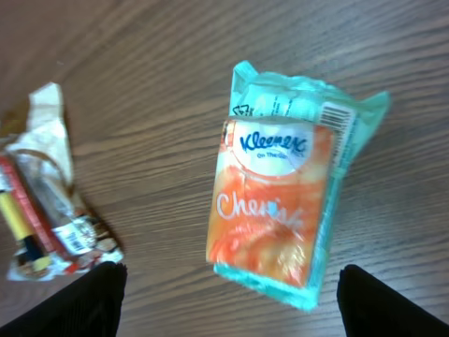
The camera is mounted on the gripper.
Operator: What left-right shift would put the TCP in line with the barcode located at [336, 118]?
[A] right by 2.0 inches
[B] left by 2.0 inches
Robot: [A] right by 2.0 inches
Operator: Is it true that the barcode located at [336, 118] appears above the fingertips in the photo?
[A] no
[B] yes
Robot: [B] yes
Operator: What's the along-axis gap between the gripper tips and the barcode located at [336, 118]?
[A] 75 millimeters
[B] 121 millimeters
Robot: [A] 75 millimeters
